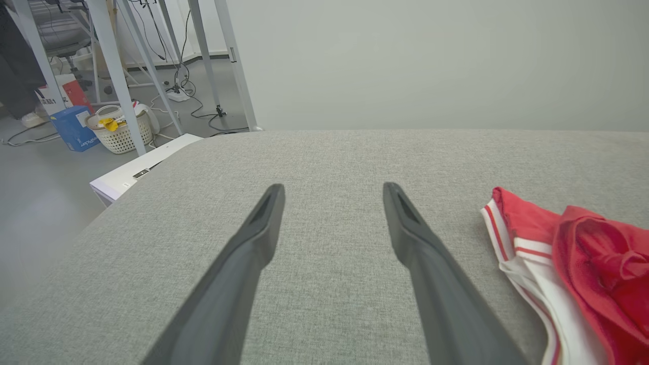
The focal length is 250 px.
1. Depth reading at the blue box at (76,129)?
Its depth is about 116.8 cm.
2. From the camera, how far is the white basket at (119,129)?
107.7 cm from the camera.
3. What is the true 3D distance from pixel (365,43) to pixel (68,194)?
Just about 127.4 cm.
